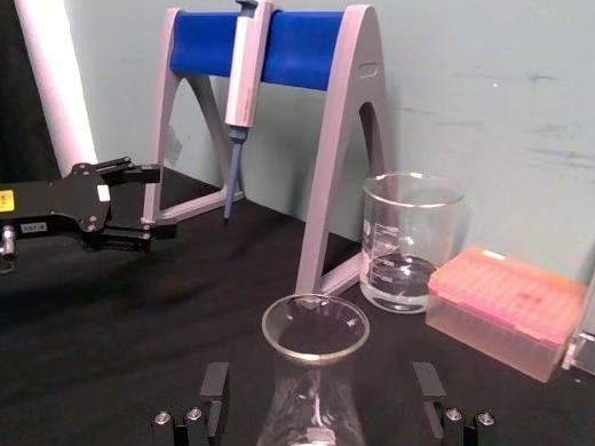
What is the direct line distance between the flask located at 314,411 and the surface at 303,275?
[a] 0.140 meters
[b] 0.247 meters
b
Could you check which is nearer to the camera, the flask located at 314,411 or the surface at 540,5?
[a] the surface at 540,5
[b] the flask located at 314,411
b
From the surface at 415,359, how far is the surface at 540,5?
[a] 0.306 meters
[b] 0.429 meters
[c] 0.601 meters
a
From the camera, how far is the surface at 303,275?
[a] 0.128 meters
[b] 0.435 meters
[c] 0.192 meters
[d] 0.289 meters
b
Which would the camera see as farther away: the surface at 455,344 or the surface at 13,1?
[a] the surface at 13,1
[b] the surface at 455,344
a
